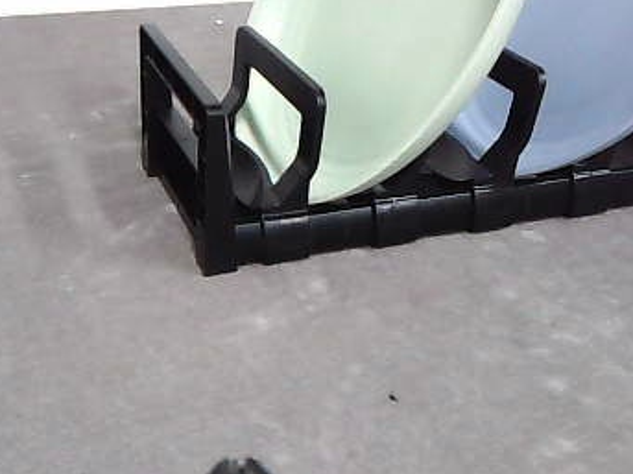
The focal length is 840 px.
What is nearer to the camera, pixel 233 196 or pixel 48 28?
pixel 233 196

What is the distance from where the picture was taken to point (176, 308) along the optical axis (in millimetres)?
352

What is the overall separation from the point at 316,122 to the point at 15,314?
0.15 meters

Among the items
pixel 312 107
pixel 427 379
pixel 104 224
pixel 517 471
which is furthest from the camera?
pixel 104 224

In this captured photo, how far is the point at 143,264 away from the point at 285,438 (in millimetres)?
127

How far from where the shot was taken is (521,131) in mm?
424

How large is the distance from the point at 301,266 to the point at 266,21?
0.518 feet

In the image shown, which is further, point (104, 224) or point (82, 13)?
point (82, 13)

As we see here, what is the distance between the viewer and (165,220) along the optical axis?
418 millimetres

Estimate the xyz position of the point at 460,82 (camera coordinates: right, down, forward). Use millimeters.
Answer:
(56, -61, 349)

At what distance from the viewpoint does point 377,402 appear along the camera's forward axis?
12.26 inches

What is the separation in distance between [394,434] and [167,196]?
0.20 m

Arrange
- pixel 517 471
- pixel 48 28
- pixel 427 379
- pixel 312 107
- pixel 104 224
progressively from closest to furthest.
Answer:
pixel 517 471 < pixel 427 379 < pixel 312 107 < pixel 104 224 < pixel 48 28

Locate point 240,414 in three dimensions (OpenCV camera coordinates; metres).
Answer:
(-0.027, 0.064, 0.299)

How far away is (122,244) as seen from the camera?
393 mm

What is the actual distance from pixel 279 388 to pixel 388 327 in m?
0.06

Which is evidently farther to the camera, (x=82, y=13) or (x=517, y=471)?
(x=82, y=13)

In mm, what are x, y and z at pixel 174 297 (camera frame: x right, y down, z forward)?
(-61, 26, 359)

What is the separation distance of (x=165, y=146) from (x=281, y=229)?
9.5cm

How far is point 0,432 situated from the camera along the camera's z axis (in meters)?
0.28

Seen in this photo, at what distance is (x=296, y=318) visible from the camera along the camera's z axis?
13.96 inches

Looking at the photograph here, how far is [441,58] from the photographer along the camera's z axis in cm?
38.4

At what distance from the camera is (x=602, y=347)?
13.98 inches
